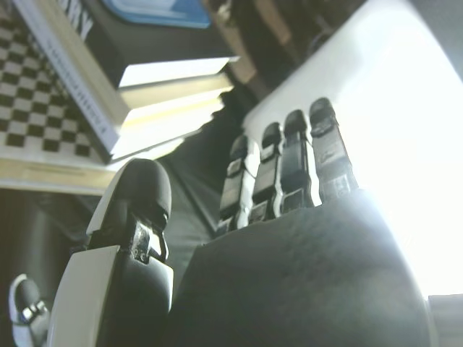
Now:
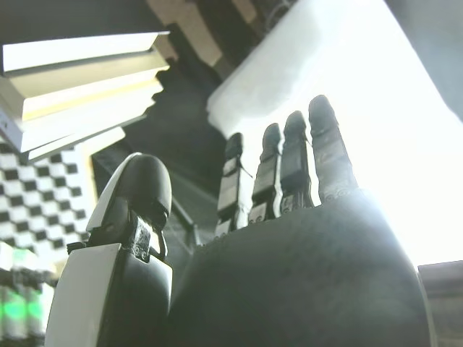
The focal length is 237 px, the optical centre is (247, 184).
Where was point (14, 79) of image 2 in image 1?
[123, 93]
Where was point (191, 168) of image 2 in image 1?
[223, 181]
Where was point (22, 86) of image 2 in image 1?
[129, 99]
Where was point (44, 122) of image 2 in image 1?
[136, 130]
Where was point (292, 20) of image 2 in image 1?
[333, 46]
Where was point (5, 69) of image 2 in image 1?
[120, 85]
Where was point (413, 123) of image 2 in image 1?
[453, 145]
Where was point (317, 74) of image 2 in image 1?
[356, 96]
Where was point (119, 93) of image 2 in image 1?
[192, 109]
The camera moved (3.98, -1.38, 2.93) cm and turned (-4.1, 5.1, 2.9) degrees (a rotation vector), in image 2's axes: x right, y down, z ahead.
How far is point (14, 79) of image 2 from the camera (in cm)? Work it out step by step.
In image 1: (123, 93)
Lens distortion: too large to triangulate
Depth ≈ 18.1 cm
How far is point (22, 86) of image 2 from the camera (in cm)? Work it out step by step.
In image 1: (129, 99)
Lens distortion: too large to triangulate
Depth ≈ 18.4 cm
